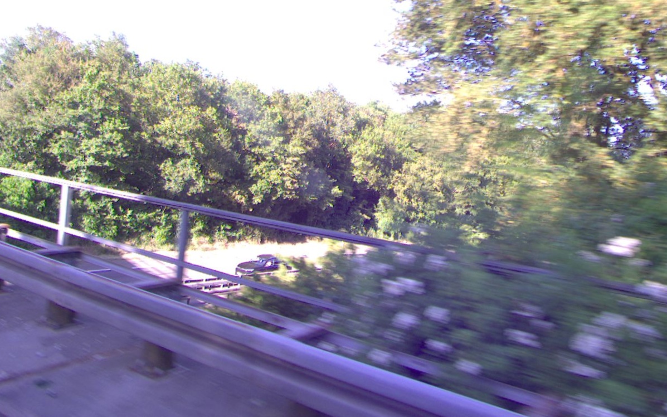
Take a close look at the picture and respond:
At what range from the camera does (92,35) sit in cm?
6376

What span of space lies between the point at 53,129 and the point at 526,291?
159ft

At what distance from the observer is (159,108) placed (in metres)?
47.9

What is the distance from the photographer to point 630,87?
907 cm

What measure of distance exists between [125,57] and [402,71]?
53.1 m

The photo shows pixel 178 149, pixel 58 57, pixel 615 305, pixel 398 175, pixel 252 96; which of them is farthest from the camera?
pixel 398 175

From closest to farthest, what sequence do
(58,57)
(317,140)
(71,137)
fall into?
(71,137), (58,57), (317,140)

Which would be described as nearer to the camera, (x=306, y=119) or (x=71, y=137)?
(x=71, y=137)

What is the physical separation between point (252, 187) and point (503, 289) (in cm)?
5139

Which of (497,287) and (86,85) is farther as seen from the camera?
(86,85)

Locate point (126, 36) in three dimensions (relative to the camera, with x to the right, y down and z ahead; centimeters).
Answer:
(-2415, -1950, 6615)

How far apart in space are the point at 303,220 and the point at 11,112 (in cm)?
3048

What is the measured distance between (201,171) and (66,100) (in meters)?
15.8

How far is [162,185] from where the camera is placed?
49068mm

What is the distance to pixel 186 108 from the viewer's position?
4888 centimetres

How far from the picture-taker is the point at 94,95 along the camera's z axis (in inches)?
1778

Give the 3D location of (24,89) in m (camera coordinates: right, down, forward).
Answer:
(-23.86, -8.95, 44.55)

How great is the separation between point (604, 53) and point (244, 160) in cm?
5326

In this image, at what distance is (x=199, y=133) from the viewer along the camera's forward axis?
157 ft

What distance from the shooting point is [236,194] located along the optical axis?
52.4 metres

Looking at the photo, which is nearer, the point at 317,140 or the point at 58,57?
the point at 58,57

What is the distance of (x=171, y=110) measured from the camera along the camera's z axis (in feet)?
158

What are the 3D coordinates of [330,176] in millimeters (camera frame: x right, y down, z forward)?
(-320, -3900, 69996)
